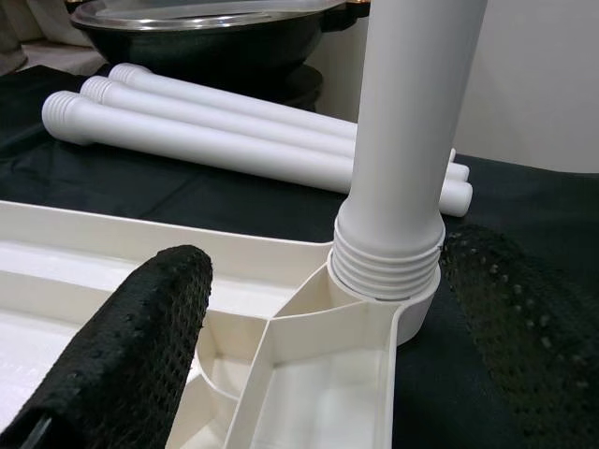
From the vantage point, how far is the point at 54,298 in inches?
7.73

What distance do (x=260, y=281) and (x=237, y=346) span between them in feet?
0.14

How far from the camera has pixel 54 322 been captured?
19.8 centimetres

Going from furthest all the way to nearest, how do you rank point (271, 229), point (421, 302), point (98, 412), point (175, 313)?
point (271, 229)
point (421, 302)
point (175, 313)
point (98, 412)

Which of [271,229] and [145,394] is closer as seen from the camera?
[145,394]

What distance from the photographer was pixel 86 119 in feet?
1.11

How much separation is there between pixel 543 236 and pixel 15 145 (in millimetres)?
449

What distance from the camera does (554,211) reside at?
30.4 cm

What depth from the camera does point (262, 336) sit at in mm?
160

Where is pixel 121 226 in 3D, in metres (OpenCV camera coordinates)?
(-0.106, 0.003, 0.226)

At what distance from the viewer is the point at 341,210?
0.17m

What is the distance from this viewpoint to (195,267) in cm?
8.8

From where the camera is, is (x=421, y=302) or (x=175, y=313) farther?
(x=421, y=302)

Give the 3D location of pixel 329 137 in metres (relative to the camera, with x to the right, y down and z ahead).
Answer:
(0.024, -0.070, 0.323)

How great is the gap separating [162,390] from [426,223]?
0.12m

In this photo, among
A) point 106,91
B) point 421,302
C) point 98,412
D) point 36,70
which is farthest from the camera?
point 36,70

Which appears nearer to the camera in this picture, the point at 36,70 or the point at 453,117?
the point at 453,117

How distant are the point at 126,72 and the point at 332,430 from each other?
1.327 ft

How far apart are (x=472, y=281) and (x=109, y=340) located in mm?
74

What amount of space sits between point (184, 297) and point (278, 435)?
0.10 metres

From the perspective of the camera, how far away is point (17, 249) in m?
0.24

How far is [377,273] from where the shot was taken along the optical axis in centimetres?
16.0

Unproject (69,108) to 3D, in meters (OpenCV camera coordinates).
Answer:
(-0.207, -0.102, 0.342)
